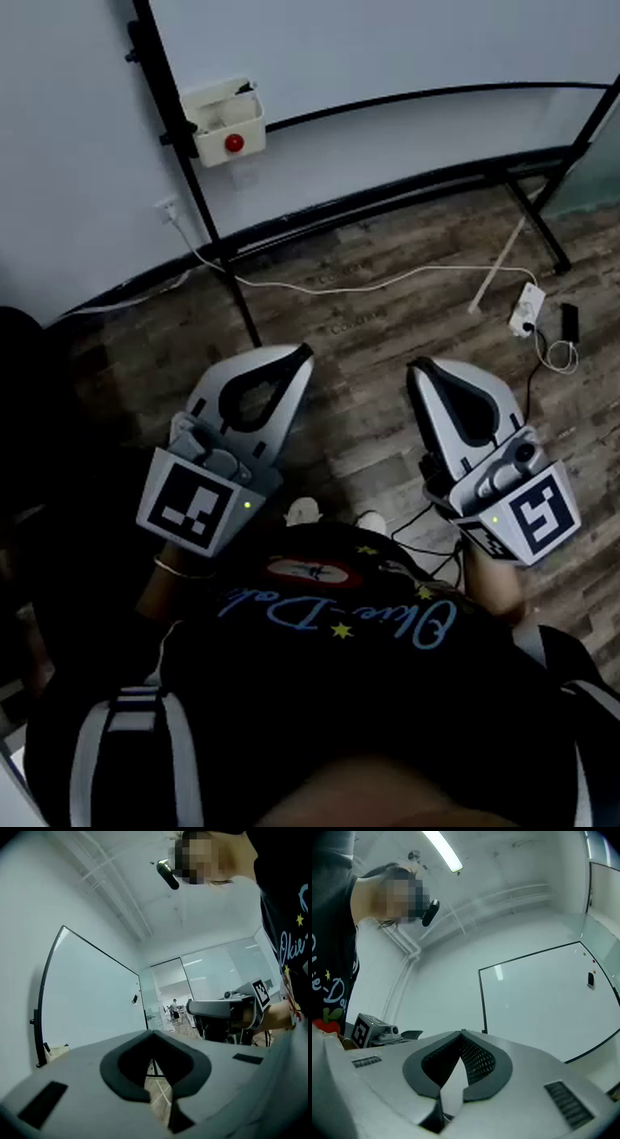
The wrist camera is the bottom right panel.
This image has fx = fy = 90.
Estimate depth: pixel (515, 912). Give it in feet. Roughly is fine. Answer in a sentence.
It's 6 ft away.
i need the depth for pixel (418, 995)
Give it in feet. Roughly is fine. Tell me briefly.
5 ft, roughly.
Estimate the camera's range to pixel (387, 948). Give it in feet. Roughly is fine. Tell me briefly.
Around 5 ft.
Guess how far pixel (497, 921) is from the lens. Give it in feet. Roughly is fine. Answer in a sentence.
That's 6 ft.
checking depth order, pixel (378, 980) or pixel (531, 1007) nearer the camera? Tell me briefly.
Pixel (531, 1007), I think.
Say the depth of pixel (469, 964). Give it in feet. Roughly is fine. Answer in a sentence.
It's 5 ft away.
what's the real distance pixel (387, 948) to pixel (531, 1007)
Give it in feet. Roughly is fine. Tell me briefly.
Close to 8 ft.
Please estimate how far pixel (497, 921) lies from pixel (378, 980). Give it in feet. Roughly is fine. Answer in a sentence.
My estimate is 9 ft.
